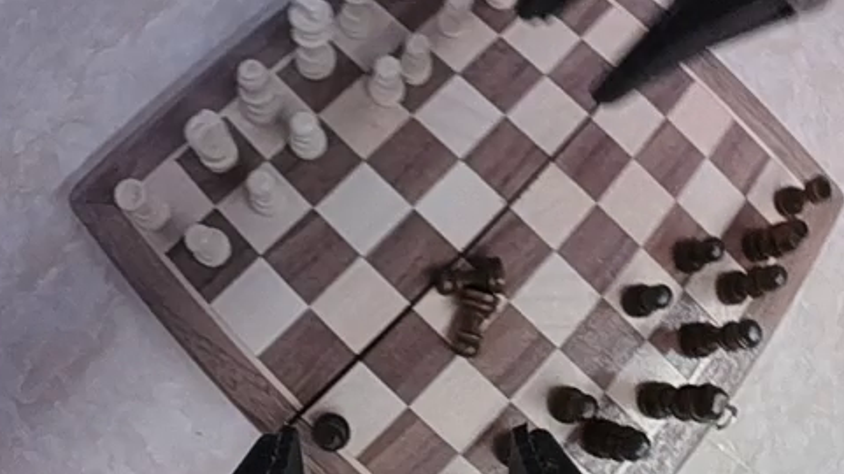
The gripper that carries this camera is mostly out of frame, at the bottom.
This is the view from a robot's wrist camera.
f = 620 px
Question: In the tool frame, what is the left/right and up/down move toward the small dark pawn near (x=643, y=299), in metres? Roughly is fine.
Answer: right 0.10 metres, down 0.08 metres

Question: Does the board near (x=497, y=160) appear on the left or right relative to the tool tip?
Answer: right

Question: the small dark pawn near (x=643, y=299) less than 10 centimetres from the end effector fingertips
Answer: no

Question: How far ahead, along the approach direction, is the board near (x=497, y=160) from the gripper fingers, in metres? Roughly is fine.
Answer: roughly 0.18 metres

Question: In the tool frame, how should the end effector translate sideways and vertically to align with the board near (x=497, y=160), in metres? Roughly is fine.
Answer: right 0.04 metres, down 0.04 metres

